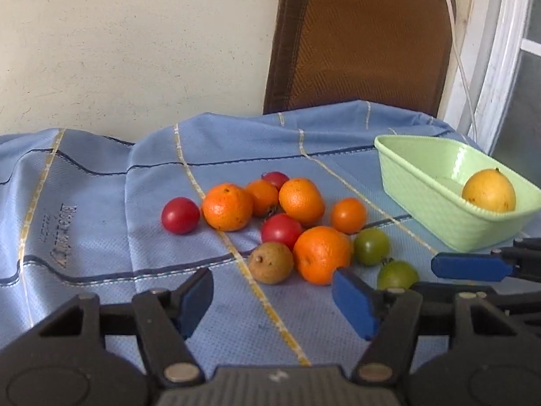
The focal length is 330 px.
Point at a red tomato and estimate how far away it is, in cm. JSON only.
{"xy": [181, 212], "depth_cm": 22.8}
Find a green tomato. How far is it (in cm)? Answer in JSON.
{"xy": [371, 246], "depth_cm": 22.0}
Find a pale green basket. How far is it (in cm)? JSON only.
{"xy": [422, 184], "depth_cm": 27.1}
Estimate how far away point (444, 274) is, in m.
0.20
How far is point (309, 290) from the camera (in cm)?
20.3
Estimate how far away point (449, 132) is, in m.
0.51
